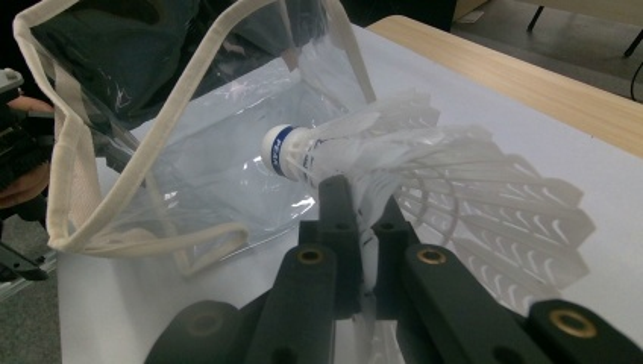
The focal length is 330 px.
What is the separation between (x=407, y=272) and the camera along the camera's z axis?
7.0 centimetres

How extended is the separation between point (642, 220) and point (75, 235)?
0.386 meters

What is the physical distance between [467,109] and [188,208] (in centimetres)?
32.4

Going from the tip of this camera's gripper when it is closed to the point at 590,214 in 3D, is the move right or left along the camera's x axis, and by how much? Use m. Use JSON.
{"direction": "right", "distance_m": 0.210}

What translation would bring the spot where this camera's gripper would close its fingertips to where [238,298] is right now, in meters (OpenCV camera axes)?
(-0.078, 0.091, 0.162)

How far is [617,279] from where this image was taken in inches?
9.13

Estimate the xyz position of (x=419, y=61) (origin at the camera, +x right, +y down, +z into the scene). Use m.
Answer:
(0.134, -0.164, 0.449)

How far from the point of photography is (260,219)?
322mm

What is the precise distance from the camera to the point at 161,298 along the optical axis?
0.288 m

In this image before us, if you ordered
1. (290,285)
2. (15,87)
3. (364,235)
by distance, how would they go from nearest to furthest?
(290,285)
(364,235)
(15,87)

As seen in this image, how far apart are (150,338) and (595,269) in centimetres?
34.5

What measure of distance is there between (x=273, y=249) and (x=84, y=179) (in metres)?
0.156

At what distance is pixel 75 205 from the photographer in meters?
0.189

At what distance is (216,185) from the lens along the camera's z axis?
362mm

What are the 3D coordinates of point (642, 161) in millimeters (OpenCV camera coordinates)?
(283, -18, 289)

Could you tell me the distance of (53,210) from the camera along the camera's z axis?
18.1cm

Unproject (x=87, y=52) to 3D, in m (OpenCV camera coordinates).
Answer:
(-0.209, -0.116, 0.292)

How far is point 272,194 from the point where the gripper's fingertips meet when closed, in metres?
0.234

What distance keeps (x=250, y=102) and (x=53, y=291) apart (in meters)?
1.209

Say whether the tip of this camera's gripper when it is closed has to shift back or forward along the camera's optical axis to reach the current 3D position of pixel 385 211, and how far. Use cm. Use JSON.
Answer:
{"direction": "back", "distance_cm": 2.5}

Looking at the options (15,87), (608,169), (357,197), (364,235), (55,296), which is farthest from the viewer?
(55,296)

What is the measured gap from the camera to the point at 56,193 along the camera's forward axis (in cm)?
18.4

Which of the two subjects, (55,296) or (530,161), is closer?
(530,161)

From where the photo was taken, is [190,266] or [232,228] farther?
[190,266]

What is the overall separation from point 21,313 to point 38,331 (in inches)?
4.96

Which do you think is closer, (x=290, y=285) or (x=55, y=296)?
(x=290, y=285)

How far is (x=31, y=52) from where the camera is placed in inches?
8.61
